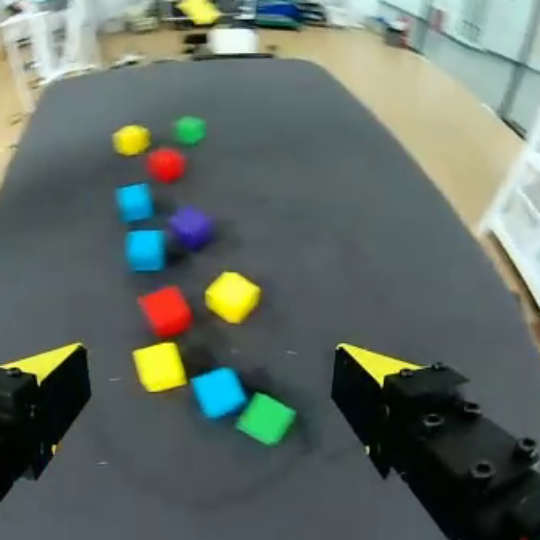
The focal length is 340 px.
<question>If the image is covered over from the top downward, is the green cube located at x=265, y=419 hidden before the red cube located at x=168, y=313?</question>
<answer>no</answer>
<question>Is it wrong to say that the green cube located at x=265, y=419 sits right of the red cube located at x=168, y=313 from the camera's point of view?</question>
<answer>no</answer>
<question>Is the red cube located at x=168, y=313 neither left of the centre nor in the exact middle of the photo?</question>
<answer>no</answer>
